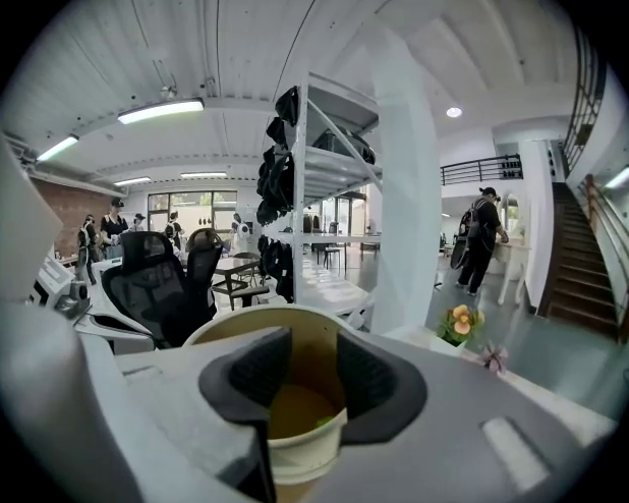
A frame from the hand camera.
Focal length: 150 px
Work out how far the spot at (x=283, y=264) is from the camera's viewpoint. Give it in centimetres. Just the number.
Answer: 66.8
i need the depth for the spot at (x=254, y=184)
Give it in centimetres. Just the number.
Answer: 431.4
Quick one: the spot at (x=209, y=190) or the spot at (x=328, y=385), which is farther out from the camera?
Answer: spot at (x=209, y=190)
